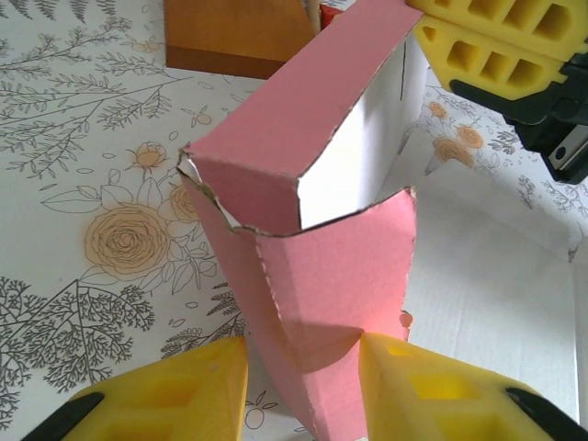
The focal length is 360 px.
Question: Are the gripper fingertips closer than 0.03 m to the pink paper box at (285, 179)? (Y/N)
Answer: N

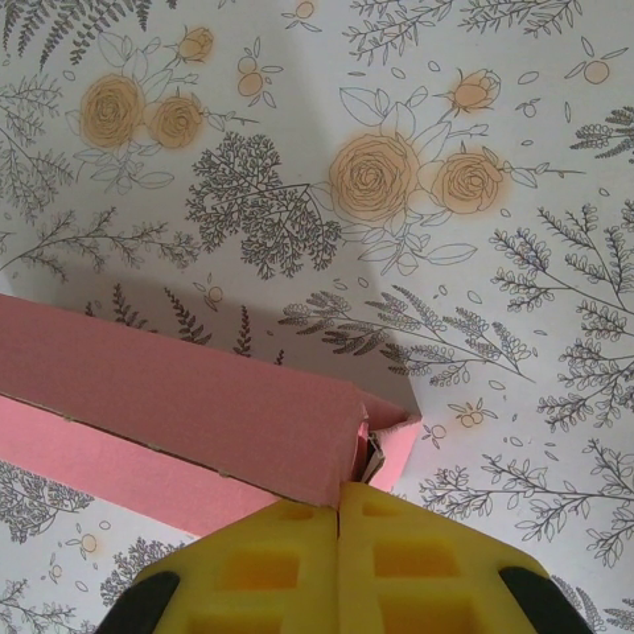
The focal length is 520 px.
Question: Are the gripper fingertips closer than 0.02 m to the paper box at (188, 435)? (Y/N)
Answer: N

